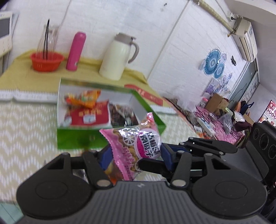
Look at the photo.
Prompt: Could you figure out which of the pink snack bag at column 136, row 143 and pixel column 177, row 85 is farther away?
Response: pixel column 177, row 85

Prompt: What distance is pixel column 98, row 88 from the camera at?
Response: approximately 0.409 meters

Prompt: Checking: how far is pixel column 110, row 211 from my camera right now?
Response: approximately 0.040 meters

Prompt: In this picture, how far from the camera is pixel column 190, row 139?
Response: approximately 0.203 meters

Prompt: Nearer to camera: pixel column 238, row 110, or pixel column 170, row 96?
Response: pixel column 170, row 96

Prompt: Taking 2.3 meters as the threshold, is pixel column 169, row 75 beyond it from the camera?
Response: nope

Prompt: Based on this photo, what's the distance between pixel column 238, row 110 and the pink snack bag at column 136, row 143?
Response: approximately 3.026 meters

